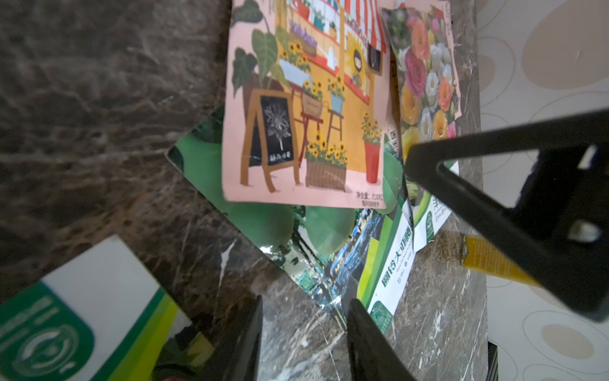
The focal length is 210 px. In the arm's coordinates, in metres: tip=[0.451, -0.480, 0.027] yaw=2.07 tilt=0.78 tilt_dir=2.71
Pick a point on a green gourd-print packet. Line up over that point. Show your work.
Green gourd-print packet: at (264, 224)
Going straight down, the gripper lands at: (282, 296)
Error right in the image ≈ -0.010 m
Error up in the image ≈ 0.035 m
Image right, in the arm's axes = (cos(yaw), sin(yaw)) = (cos(2.07), sin(2.07)) = (-0.479, 0.878)
Image up, in the arm's axes = (-sin(yaw), cos(yaw)) = (-0.878, -0.479)
Move = error right × image right + error up × image up = -0.010 × (-0.479, 0.878) + 0.035 × (-0.878, -0.479) = (-0.026, -0.026) m
Target = tip + move = (0.451, -0.480) + (-0.026, -0.026) = (0.425, -0.506) m
Length of the move = √((-0.026)² + (-0.026)²) = 0.037 m
Lined up before moving (within 0.02 m)? 0.037 ≥ 0.02, so no
